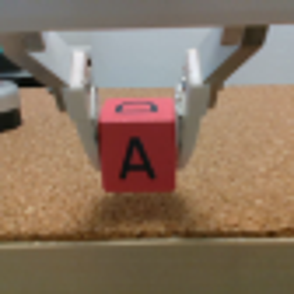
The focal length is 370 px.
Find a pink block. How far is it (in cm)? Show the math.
Position in the image: (138, 138)
Edge pixels: (103, 145), (173, 145)
Apparent size = 173 - 103 = 70 px
Actual size ≈ 3.3 cm
Distance from the camera = focal length · actual size / apparent size = 370 · 3.3 / 70 = 17.4 cm
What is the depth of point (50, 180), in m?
0.215
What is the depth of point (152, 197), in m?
0.194
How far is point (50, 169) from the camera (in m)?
0.231
